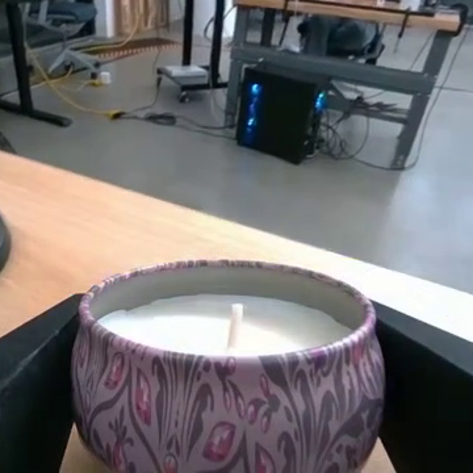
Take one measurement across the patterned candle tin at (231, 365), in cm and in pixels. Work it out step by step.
Physical span ≈ 5.8 cm
Edges: (71, 365), (384, 365)
Span in pixels = 384 − 71 = 313 px
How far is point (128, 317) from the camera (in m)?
0.100
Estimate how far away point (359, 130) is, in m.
2.863
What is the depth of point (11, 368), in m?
0.067
